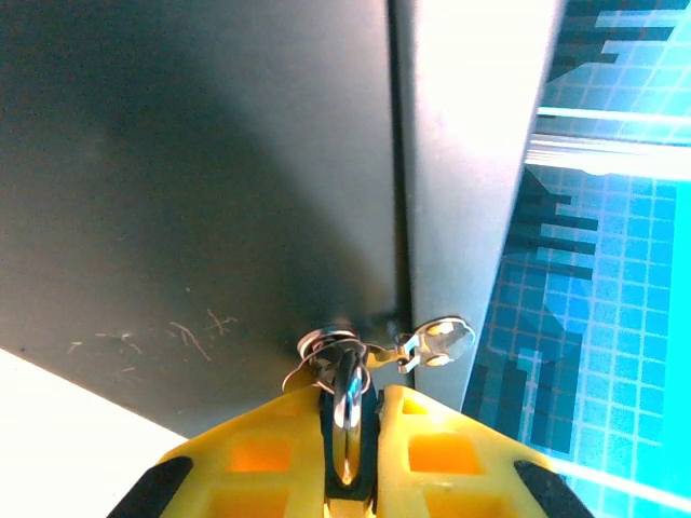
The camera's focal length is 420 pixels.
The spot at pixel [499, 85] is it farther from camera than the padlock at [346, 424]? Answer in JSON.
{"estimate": false}
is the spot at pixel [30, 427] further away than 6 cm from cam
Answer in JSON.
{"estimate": true}
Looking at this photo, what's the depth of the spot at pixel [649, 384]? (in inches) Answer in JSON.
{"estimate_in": 24}
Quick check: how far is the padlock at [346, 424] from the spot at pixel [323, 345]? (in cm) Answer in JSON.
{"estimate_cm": 2}
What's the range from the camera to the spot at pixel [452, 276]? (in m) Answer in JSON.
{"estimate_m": 0.08}
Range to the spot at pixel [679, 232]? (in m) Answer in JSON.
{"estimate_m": 0.66}
